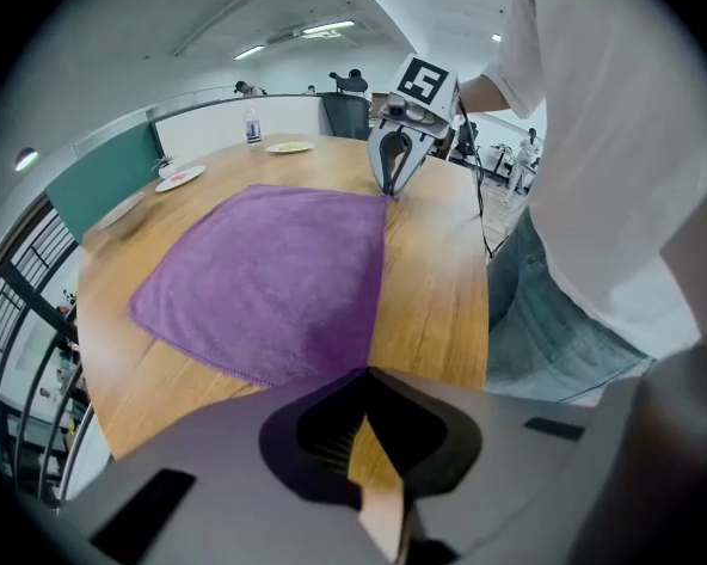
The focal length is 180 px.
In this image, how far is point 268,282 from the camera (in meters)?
0.16

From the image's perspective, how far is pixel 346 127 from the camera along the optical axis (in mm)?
1147

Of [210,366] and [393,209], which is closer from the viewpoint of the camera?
[210,366]

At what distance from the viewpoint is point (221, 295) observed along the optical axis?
149mm

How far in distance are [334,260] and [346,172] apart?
0.28m

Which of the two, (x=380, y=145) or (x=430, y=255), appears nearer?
(x=430, y=255)

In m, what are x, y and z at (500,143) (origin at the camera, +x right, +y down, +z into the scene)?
(3.674, -3.525, 2.995)

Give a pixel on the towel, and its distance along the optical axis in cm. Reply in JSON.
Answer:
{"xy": [282, 275], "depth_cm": 16.9}

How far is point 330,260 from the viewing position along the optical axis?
0.18 m

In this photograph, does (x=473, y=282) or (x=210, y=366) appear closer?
(x=210, y=366)

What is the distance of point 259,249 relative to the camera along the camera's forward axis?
19.1 centimetres

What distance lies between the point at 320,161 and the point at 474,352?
504mm

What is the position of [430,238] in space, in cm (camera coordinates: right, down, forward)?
(10.4, -6.0, 22.6)

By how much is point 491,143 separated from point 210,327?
19.274 feet

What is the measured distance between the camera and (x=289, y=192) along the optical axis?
11.11 inches

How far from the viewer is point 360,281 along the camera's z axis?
0.17 meters

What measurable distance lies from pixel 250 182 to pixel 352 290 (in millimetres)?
345

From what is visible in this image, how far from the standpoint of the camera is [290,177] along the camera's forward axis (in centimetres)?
33.4
